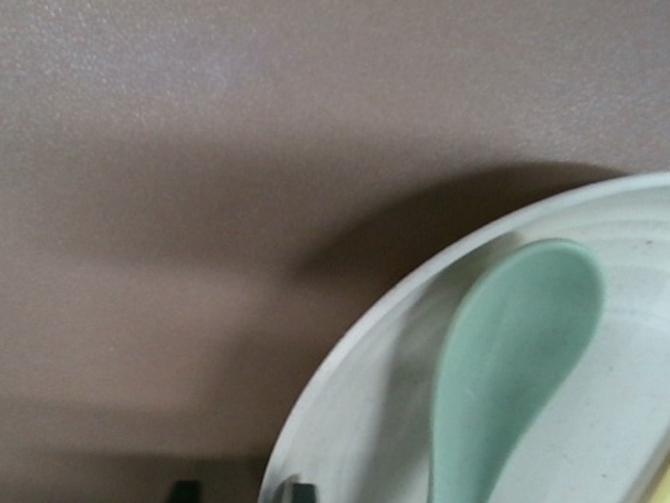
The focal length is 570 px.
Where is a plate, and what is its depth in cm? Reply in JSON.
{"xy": [660, 231], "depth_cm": 14.9}
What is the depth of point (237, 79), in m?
0.13
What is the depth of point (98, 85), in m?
0.13
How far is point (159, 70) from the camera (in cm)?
13.1
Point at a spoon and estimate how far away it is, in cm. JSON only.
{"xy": [525, 322], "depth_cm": 14.6}
